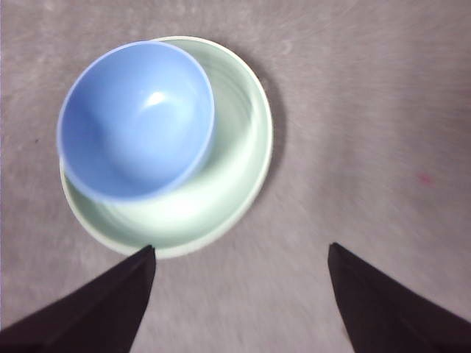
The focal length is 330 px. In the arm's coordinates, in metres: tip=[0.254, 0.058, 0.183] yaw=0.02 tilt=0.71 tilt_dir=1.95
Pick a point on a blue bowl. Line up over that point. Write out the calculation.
Blue bowl: pixel (136, 118)
Where the gripper would land: (296, 266)
Offset right in the picture ~ -0.152 m
Offset up in the picture ~ 0.141 m
Picture right, in the arm's axes = (cos(yaw), sin(yaw)) = (cos(0.02), sin(0.02)) = (1.000, 0.020)
Picture up, in the arm's axes = (-sin(yaw), cos(yaw)) = (-0.020, 1.000)
Move = offset right * picture right + offset up * picture up = -0.152 * (1.000, 0.020) + 0.141 * (-0.020, 1.000) = (-0.155, 0.138) m
Target = tip + move = (0.254, 0.058) + (-0.155, 0.138) = (0.099, 0.196) m
Length of the move = sqrt((-0.155)**2 + 0.138**2) = 0.208 m
Lined up before the move (within 0.02 m)? 0.208 >= 0.02, so no
